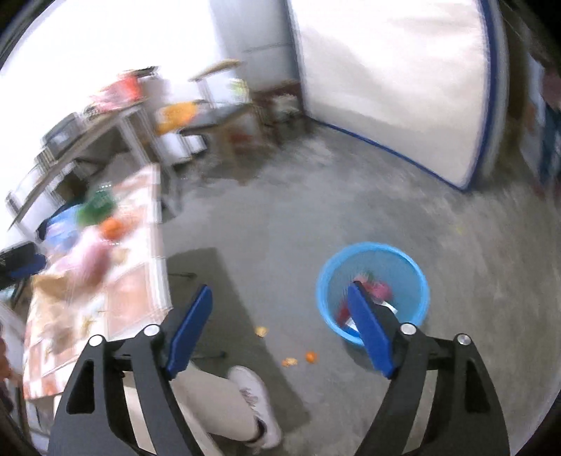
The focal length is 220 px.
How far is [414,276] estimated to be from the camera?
16.40 inches

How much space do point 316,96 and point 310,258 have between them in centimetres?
133.4

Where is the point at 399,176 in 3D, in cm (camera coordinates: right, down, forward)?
(62.0, -28.0, 95.0)

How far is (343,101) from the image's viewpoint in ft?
4.01

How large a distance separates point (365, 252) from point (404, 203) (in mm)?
500

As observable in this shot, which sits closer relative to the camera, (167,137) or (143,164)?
(143,164)

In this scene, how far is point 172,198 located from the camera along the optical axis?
1.34 m

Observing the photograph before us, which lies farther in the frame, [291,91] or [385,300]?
[291,91]

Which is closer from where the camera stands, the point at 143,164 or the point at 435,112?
the point at 435,112

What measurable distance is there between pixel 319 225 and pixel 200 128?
79.6cm

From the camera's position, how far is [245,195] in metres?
1.15

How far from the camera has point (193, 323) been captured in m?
0.08

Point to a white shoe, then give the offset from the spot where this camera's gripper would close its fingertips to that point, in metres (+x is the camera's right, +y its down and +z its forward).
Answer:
[256,396], offset (-0.058, 0.401, 0.317)

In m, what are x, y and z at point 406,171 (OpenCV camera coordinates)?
(0.680, -0.316, 0.963)

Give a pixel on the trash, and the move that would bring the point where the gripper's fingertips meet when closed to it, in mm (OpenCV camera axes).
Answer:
(379, 291), offset (267, 123, 382)

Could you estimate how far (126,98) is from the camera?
0.77 meters

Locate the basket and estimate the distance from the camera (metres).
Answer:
[414, 277], 0.419 metres

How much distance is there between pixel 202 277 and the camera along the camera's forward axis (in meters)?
0.84

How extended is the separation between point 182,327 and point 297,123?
6.276 ft

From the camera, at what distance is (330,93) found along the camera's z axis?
1.28 meters
